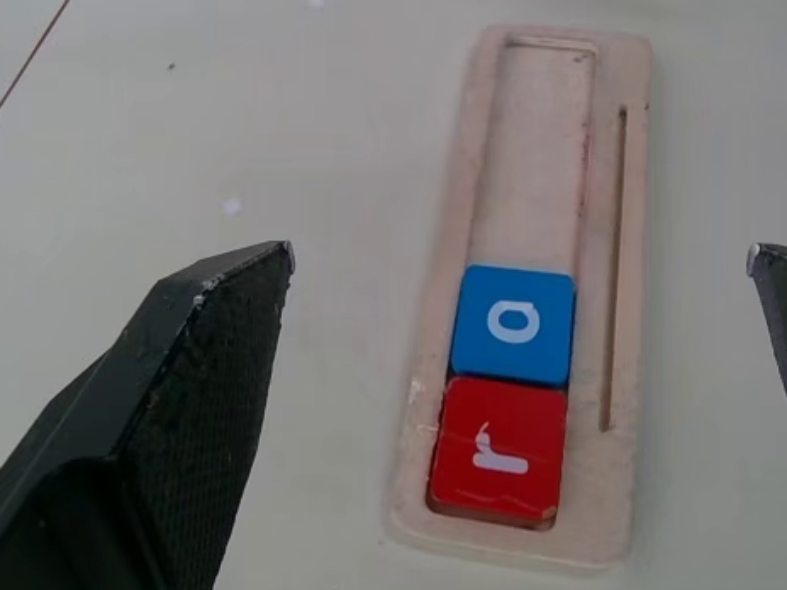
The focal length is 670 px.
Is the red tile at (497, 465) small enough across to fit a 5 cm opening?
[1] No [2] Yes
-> 2
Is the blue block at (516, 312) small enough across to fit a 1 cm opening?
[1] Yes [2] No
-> 2
